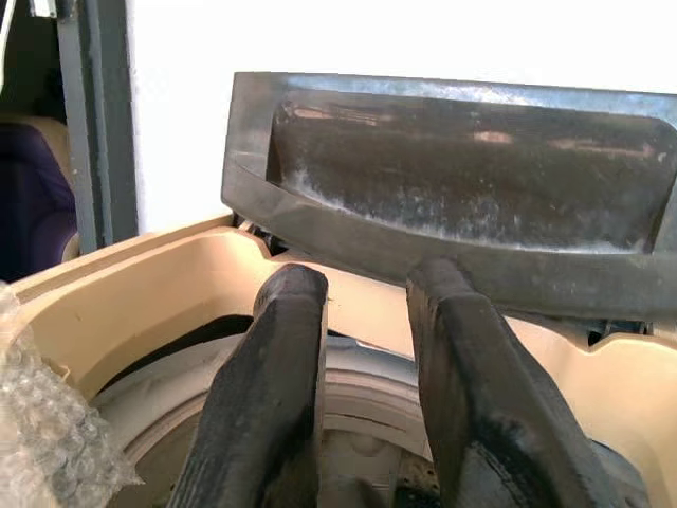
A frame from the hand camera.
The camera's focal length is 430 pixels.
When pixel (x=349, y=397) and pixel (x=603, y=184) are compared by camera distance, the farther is pixel (x=349, y=397).
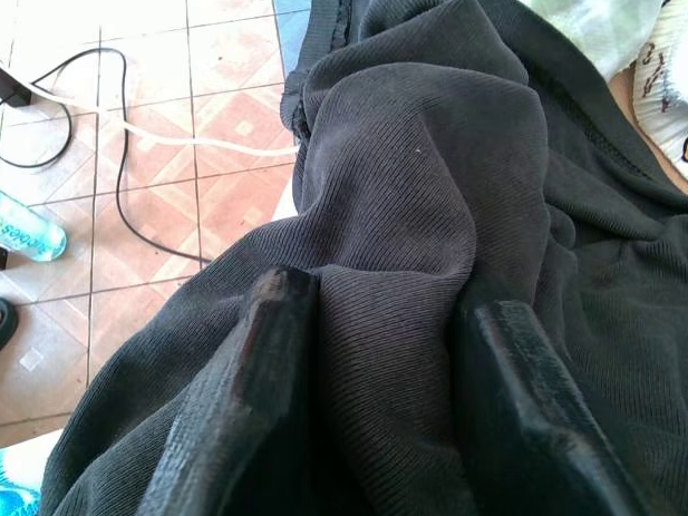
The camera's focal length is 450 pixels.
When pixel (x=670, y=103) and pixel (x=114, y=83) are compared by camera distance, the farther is pixel (x=114, y=83).
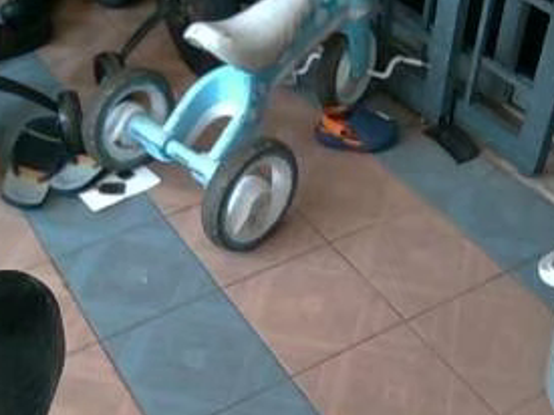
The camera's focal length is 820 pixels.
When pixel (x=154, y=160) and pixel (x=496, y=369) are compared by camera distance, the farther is pixel (x=154, y=160).
